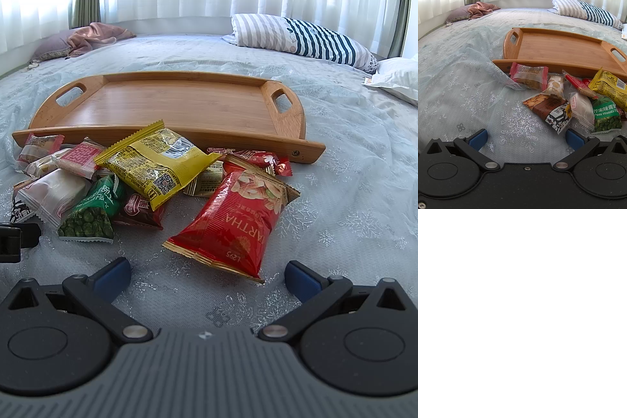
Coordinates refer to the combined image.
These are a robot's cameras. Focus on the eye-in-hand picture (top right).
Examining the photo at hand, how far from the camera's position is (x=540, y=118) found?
0.159m

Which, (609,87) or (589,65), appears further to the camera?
(589,65)

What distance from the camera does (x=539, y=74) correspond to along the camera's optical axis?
0.190 metres

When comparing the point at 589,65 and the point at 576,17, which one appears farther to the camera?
the point at 576,17

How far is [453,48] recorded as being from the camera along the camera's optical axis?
33.1 centimetres

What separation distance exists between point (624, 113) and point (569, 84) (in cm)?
10.9

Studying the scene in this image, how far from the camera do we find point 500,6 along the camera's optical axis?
1254mm

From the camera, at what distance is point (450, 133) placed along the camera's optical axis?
0.471 ft

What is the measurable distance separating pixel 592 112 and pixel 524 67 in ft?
0.419

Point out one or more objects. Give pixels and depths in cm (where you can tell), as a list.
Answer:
- yellow pack [611, 91]: 15.3 cm
- white pack [581, 107]: 13.7 cm
- green wasabi pea pack [606, 115]: 13.5 cm
- pink-ended pack [528, 75]: 18.8 cm
- pale blue lace cover [447, 83]
- brown seed pack [549, 111]: 15.1 cm

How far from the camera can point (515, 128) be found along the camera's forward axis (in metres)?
0.150

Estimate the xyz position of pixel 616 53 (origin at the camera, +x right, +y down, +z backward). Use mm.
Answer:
(324, -176, -295)

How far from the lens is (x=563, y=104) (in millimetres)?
157

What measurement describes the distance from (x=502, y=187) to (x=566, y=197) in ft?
0.095

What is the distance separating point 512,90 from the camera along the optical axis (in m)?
0.190

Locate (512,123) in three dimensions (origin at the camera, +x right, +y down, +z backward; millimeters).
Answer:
(-13, 24, -154)

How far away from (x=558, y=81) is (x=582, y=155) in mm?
132
